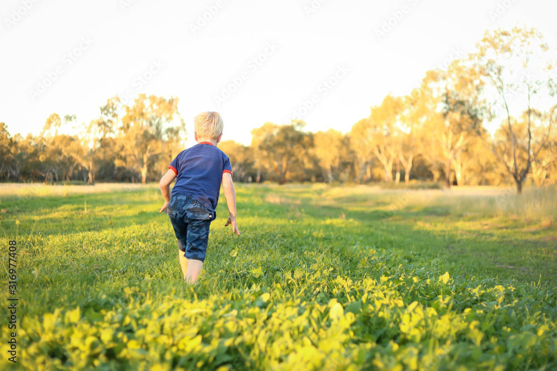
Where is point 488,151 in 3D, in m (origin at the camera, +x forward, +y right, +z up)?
(45.44, 31.72, 5.22)

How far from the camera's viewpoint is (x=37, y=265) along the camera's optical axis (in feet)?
11.7

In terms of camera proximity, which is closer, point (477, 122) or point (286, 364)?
point (286, 364)

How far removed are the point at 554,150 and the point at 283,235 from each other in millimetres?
36323

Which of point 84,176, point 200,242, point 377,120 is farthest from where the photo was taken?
point 377,120

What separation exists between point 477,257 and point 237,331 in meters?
6.65

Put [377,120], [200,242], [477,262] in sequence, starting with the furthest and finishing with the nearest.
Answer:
1. [377,120]
2. [477,262]
3. [200,242]

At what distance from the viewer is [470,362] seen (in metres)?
1.74

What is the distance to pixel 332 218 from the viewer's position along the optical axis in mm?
10289

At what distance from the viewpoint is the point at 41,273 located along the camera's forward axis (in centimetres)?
314

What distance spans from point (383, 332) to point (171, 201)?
7.70 feet

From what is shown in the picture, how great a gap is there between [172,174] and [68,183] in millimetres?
9749

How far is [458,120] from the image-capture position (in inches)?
861

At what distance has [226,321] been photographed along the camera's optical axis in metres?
2.12

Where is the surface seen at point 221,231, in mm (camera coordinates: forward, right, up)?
(6055, -1139, -920)

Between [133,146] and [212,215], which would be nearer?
[212,215]

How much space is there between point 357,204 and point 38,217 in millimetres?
18090

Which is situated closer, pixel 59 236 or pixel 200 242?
pixel 200 242

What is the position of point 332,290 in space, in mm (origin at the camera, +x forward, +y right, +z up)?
(3131, 560, -1091)

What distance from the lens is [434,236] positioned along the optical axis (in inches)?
361

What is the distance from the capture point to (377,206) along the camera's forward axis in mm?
19547

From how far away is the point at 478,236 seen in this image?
921 centimetres

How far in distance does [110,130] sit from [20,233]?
91.8ft
